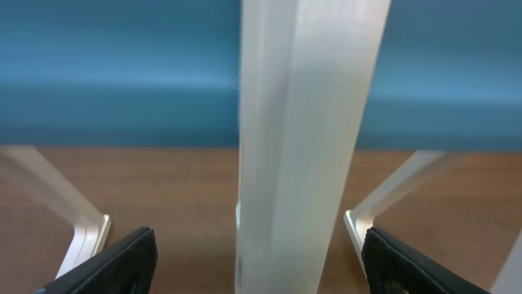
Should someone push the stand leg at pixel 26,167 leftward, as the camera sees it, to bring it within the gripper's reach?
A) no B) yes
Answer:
A)
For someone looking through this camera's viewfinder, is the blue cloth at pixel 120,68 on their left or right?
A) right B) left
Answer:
B)
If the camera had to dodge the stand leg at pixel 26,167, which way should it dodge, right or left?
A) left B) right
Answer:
B)
